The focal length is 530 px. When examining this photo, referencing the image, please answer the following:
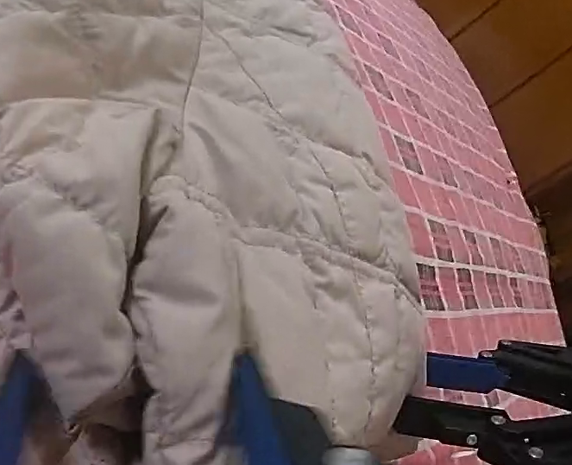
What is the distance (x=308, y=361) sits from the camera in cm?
15.4

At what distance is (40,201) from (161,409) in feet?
0.187

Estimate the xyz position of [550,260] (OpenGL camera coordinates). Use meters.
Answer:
(1.122, -0.116, -2.010)

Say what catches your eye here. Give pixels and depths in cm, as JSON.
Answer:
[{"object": "jacket", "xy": [176, 155], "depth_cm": 14.8}]

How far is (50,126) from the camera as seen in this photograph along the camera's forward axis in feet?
0.405

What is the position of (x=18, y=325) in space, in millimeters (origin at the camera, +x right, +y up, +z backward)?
(-66, -24, -120)

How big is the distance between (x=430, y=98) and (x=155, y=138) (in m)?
0.677

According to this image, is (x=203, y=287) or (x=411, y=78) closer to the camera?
(x=203, y=287)

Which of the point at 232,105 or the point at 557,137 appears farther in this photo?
the point at 557,137

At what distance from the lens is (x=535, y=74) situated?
6.106 feet

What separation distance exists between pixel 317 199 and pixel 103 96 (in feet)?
0.257

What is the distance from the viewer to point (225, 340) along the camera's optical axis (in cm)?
12.5

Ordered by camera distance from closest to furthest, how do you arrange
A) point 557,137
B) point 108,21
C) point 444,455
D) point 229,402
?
point 229,402 < point 108,21 < point 444,455 < point 557,137

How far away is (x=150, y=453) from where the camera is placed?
0.401 ft

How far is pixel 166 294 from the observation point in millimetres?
124

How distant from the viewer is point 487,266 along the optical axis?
24.80 inches

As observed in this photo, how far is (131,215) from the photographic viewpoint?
0.123m

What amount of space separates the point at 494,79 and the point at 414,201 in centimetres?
173.5
